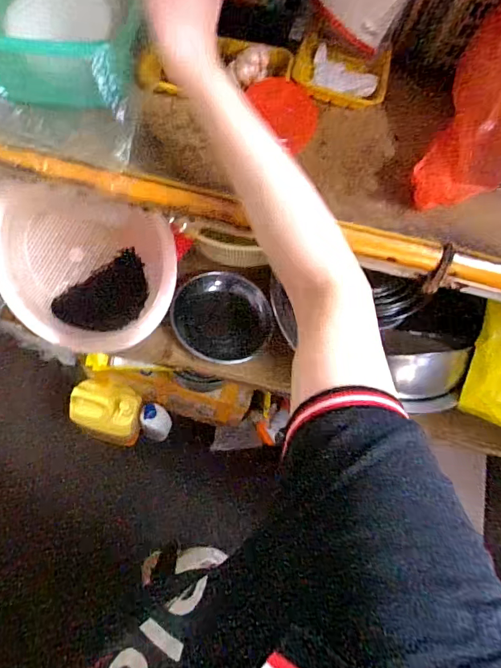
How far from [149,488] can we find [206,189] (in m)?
1.13

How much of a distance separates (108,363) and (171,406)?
1.016 feet

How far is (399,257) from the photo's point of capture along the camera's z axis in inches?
17.50

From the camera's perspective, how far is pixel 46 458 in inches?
54.19

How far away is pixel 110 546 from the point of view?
129.2 centimetres

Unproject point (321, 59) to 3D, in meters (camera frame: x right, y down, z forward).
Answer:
(0.088, -0.359, 0.532)

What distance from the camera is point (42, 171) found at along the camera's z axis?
0.41 metres

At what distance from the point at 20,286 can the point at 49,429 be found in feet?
3.05

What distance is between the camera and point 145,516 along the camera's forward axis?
4.304ft

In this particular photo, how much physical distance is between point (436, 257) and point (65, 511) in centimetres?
134.6

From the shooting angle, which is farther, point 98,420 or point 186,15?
point 98,420

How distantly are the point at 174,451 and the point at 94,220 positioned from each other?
0.84 meters

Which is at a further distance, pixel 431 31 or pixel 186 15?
pixel 431 31

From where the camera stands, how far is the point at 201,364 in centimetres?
74.2

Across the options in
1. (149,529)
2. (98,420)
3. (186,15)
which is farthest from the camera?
(149,529)

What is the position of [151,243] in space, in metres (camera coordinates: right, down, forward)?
(-0.192, -0.174, 0.762)

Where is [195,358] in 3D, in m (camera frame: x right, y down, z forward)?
(-0.103, 0.039, 0.737)

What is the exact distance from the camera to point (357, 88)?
49.8 cm

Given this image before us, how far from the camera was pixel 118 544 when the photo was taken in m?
1.29

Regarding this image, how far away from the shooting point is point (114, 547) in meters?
1.29

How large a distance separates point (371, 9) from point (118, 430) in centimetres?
106.7

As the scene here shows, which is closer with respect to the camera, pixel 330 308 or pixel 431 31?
pixel 330 308

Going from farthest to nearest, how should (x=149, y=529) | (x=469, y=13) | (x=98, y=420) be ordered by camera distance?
(x=149, y=529) > (x=98, y=420) > (x=469, y=13)
